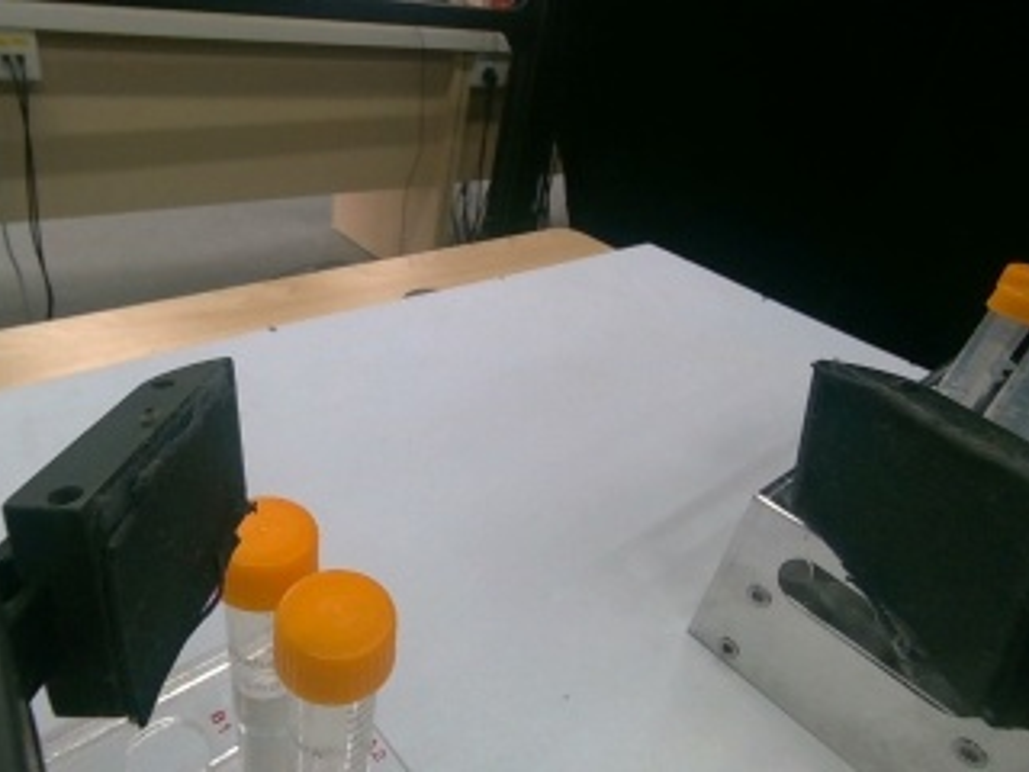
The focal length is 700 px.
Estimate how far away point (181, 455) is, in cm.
7.6
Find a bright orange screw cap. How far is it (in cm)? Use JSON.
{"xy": [336, 612], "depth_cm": 11.7}
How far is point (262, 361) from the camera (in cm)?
40.4
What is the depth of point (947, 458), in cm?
7.5
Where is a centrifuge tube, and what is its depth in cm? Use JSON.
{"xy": [274, 561], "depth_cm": 12.6}
